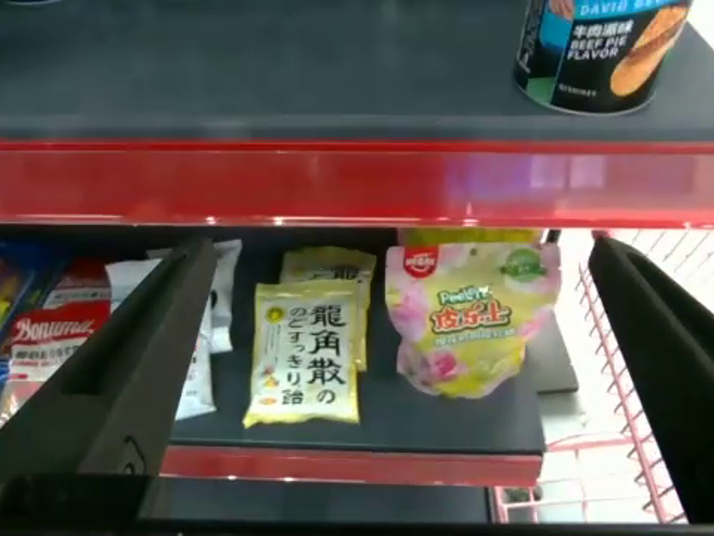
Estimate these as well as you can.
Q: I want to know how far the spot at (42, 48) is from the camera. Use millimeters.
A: Its depth is about 280 mm.
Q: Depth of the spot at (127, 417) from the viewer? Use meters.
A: 0.079 m, roughly.
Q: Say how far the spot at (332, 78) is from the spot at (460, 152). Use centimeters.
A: About 7.8 cm apart.
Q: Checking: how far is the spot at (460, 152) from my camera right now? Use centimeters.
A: Approximately 21.8 cm.
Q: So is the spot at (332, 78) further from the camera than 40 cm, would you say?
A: no
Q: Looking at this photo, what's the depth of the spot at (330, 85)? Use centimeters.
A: Roughly 23.9 cm from the viewpoint.
